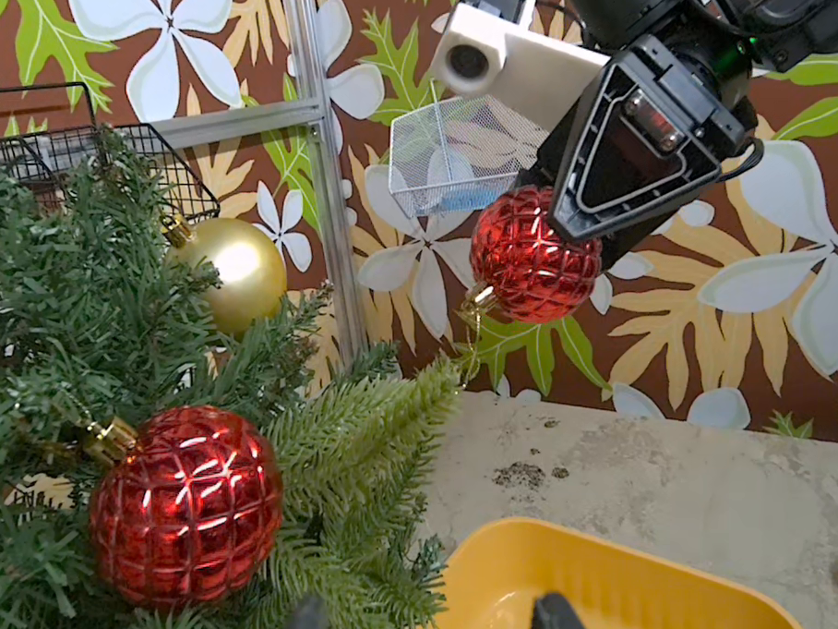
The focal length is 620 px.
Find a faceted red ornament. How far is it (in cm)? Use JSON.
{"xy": [185, 507], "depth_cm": 16.8}
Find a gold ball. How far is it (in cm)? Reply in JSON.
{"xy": [227, 242], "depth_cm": 27.9}
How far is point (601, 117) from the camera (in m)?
0.260
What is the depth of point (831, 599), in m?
0.487
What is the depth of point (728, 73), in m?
0.340
